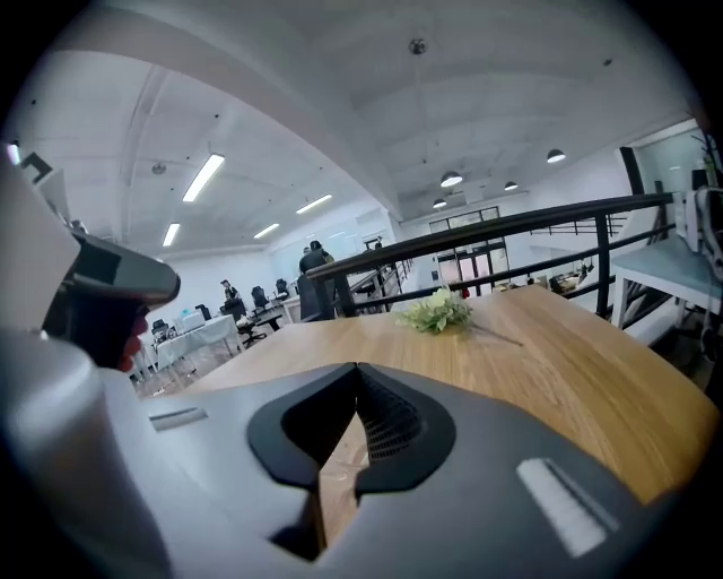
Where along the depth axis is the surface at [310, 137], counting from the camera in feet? In this image, the depth of the surface at [310, 137] is roughly 4.0 ft.
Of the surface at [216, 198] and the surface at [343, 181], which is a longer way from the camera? Comparing the surface at [343, 181] and the surface at [216, 198], the more distant object is the surface at [343, 181].
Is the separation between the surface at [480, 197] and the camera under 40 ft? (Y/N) Y
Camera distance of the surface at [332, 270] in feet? As far as I can tell, the surface at [332, 270] is 2.8 ft from the camera.
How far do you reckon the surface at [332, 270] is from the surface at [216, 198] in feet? The distance of the surface at [332, 270] from the surface at [216, 198] is about 16.2 ft.
